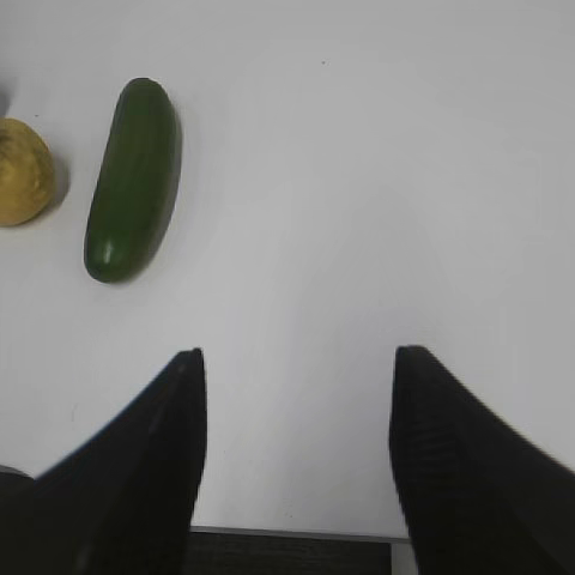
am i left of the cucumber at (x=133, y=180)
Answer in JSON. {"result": false}
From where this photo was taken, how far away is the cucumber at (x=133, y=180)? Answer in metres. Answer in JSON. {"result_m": 0.399}
